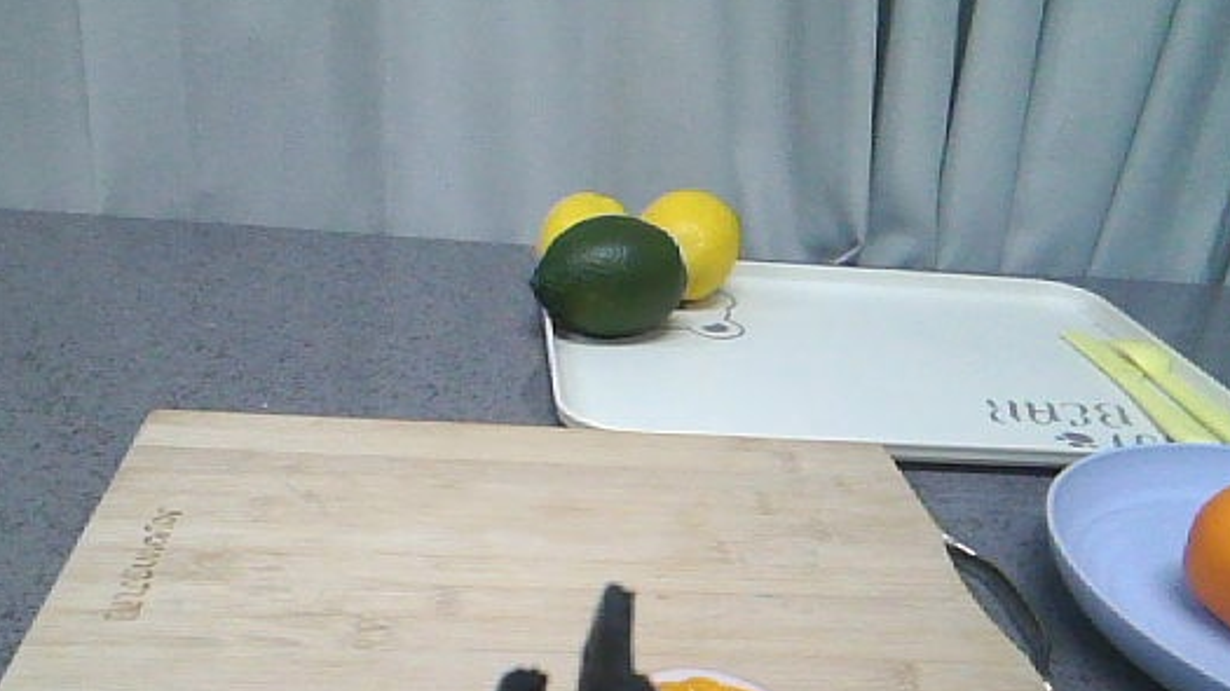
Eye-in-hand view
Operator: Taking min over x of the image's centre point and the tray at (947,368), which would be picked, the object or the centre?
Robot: the centre
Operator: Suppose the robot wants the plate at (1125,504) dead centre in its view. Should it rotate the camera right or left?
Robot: right
